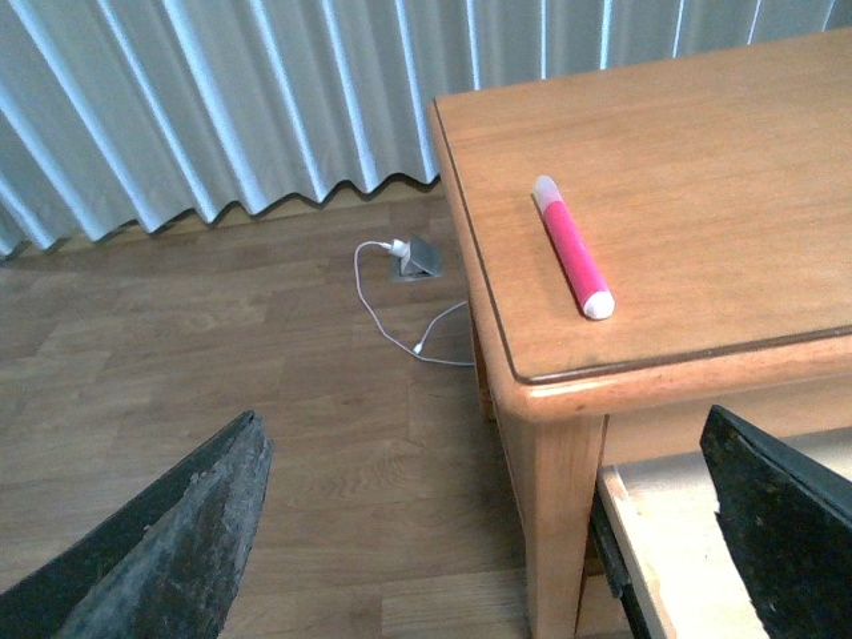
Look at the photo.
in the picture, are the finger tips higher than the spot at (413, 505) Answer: yes
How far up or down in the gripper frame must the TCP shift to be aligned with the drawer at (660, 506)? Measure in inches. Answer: down by 10.1
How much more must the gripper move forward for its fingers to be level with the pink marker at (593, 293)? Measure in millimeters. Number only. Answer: 169
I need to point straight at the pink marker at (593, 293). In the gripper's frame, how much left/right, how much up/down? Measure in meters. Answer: right by 0.078; down by 0.053
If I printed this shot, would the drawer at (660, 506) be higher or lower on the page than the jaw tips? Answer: lower
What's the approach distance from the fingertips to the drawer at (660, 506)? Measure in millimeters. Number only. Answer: 207
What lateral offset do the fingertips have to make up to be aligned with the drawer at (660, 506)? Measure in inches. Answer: right by 6.9
